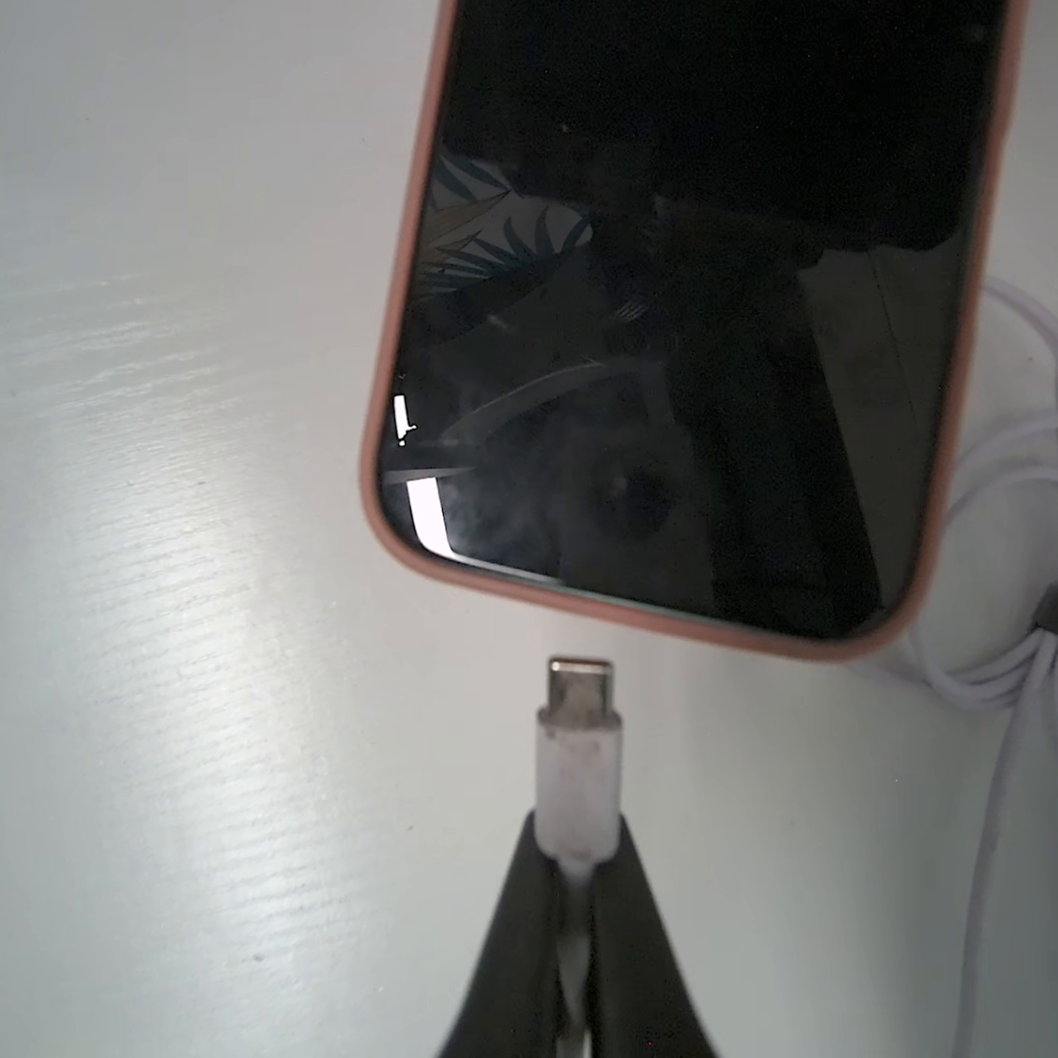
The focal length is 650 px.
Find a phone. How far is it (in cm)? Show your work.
Pixel: (673, 360)
Endpoints: (410, 198), (974, 290)
Span in pixels = sqrt((974 - 410)^2 + (290 - 198)^2) = 571 px
Physical span ≈ 7.2 cm
Distance from the camera = focal length * physical span / span in pixels = 650 * 7.2 / 571 = 8.2 cm
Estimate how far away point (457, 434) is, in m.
0.083
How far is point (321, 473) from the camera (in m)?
0.172
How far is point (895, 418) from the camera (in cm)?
7.9
